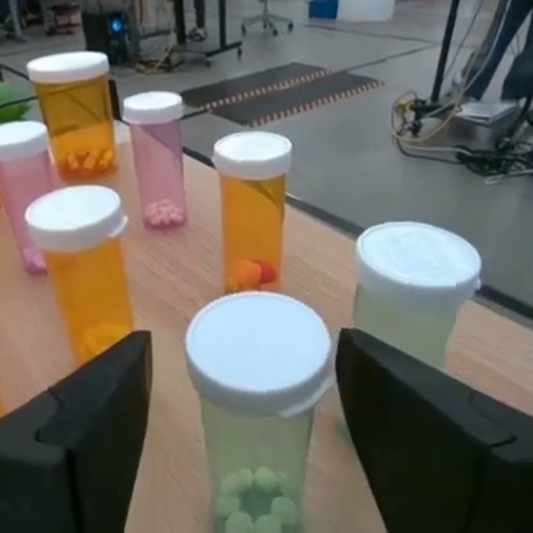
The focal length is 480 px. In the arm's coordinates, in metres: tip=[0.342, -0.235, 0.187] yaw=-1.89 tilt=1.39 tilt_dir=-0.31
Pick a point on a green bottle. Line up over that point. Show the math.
Green bottle: at (258, 407)
Where the gripper would land: (248, 350)
Error right in the picture: about -0.001 m
Error up in the picture: about -0.027 m
Picture right, in the arm's axes = (cos(yaw), sin(yaw)) = (cos(-1.89), sin(-1.89)) = (-0.314, -0.949)
Picture up, in the arm's axes = (-sin(yaw), cos(yaw)) = (0.949, -0.314)
Move = error right * picture right + error up * picture up = -0.001 * (-0.314, -0.949) + (-0.027) * (0.949, -0.314) = (-0.025, 0.009) m
Goal = tip + move = (0.342, -0.235) + (-0.025, 0.009) = (0.317, -0.226) m
Length of the move = sqrt((-0.025)^2 + 0.009^2) = 0.027 m
Already lined up (within 0.02 m)? 0.027 >= 0.02, so no
